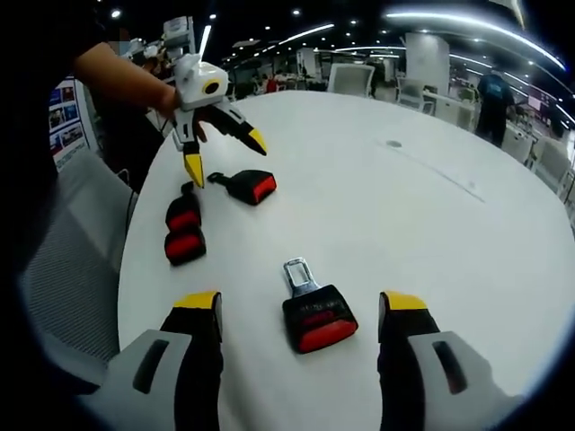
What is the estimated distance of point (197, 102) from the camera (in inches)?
8.94

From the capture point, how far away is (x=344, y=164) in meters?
0.34

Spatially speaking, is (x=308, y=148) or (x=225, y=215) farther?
(x=308, y=148)

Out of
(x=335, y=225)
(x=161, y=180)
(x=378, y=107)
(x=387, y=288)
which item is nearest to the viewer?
(x=387, y=288)

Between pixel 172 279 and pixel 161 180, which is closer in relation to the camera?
pixel 172 279

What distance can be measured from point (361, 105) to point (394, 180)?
73.5 centimetres

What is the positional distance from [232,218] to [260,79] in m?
6.19

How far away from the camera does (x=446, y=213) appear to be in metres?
0.21

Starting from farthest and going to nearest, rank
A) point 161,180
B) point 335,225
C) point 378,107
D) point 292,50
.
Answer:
point 292,50
point 378,107
point 161,180
point 335,225

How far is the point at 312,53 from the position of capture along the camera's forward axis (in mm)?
4445

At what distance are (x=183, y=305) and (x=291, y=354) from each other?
0.10m

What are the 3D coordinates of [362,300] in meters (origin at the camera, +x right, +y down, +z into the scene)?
(0.062, 0.081, 0.151)

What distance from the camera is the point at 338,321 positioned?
11.5cm

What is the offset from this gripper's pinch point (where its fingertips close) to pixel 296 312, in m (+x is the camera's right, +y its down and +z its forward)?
(-0.003, 0.015, 0.002)

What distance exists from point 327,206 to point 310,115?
55.1cm

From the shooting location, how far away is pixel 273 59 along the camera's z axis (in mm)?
4699

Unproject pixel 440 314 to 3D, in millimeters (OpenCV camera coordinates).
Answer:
(139, 99, 118)

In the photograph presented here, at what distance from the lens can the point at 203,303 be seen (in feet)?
0.28

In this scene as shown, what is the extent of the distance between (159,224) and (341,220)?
29.3 cm

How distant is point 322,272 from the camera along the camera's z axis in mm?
180

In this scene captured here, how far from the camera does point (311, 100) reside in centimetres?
100.6

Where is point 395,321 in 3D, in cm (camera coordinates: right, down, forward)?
(4.6, 5.0, 6.6)

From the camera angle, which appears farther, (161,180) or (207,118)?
(161,180)

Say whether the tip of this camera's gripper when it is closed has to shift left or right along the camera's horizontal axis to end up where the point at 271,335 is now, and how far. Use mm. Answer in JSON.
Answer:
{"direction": "left", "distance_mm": 23}

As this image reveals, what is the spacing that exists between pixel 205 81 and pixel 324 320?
0.31 m

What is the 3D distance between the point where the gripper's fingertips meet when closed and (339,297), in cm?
3.1

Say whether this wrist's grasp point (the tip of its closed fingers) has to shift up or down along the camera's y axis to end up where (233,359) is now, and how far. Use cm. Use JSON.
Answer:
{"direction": "down", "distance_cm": 6.5}
